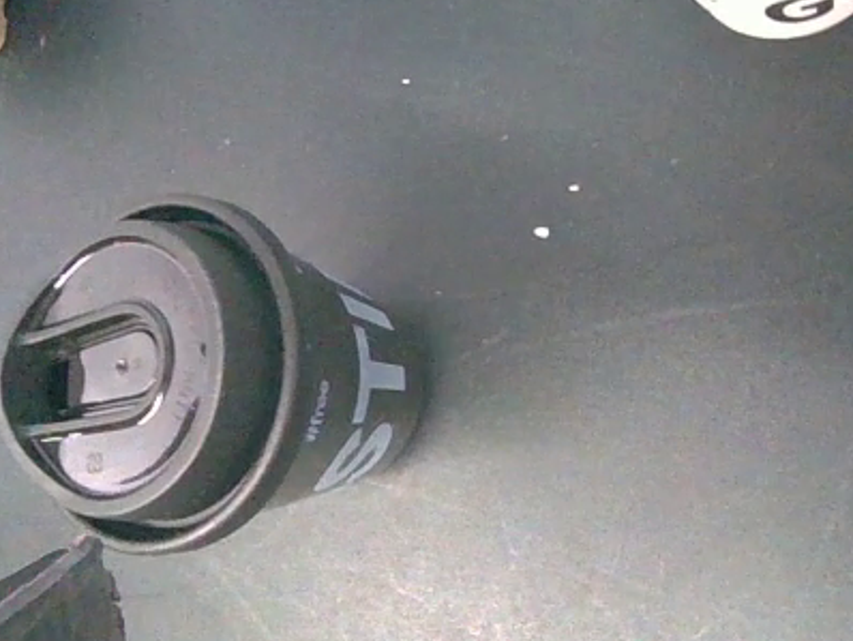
### After a pan to centre the black paper cup that goes twice as far as needed, on which side of centre does the black paper cup end up, right or left?
Right.

### Which side should I shove the black paper cup from, right or left, so it slides out of the frame across the more distant side edge?
Left.

### Seen from the wrist camera, if a straight sideways move brings the gripper against the black lid, which side of the black lid, left or right, gets touched?
Right.

### If the camera pans left, will the black lid drift toward the middle of the frame?
Yes.

